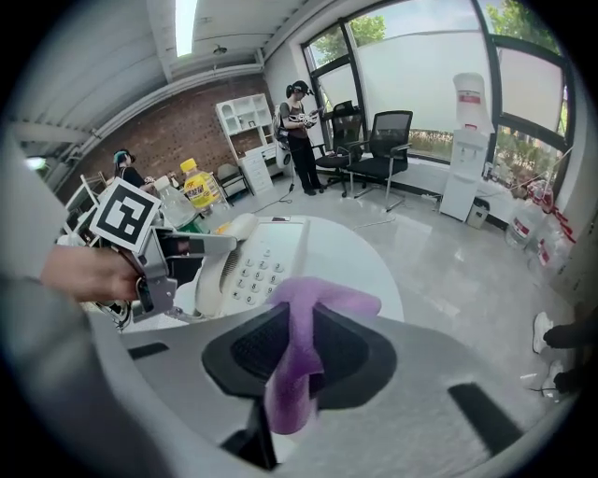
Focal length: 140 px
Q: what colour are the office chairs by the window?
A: black
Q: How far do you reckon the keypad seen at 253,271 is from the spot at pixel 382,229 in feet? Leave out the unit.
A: 4.3
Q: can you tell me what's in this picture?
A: it's a fisheye view of an office-like room from a gripper, with a desk phone and some bottles on a round white table, and people, chairs and a water dispenser further back.
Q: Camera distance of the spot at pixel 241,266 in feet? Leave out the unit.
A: 0.8
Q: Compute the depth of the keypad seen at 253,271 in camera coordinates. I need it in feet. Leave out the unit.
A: 0.7
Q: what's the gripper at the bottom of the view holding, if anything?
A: a purple cloth
